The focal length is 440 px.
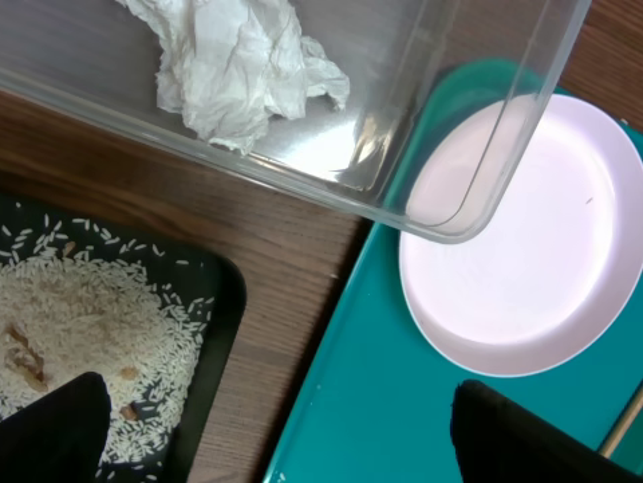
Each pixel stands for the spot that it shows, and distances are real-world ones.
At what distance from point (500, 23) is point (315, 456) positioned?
12.30 inches

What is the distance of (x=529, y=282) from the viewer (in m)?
0.324

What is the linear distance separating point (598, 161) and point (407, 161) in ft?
0.484

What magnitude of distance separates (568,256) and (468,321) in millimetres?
89

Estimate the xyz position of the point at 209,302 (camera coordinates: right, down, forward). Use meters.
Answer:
(-0.069, 0.037, 0.263)

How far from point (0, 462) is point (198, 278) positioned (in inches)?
8.02

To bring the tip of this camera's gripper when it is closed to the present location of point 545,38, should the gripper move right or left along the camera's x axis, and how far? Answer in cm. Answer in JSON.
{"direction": "right", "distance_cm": 9.9}

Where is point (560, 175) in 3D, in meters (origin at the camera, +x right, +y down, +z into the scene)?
(0.165, -0.046, 0.316)

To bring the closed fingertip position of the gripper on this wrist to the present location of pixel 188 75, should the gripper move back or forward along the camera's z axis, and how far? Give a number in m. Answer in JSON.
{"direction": "forward", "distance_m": 0.108}

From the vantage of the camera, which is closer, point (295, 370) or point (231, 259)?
point (231, 259)

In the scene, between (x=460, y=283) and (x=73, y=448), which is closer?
(x=73, y=448)

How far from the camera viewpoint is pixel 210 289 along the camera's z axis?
261 millimetres

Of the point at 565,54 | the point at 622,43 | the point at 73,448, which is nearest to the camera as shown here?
the point at 73,448

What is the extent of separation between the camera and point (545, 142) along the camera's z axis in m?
0.307

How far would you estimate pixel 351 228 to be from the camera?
0.283m

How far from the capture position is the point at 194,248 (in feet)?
0.832

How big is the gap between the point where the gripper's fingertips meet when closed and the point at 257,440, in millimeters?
225

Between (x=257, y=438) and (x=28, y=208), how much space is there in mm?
203

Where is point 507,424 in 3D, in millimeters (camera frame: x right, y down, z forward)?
(32, 31, 77)

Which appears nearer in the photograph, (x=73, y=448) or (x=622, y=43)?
(x=73, y=448)

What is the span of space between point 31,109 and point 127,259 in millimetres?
95

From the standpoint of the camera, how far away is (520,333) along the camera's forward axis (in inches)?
12.95

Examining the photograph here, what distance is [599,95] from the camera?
317 mm

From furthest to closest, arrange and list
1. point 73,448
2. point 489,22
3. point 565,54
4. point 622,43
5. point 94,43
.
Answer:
point 622,43, point 489,22, point 94,43, point 565,54, point 73,448

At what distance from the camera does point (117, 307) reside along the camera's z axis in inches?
9.63

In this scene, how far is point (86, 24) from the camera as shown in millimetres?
218

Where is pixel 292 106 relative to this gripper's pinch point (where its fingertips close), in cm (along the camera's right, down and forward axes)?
(-0.6, -10.4, 13.1)
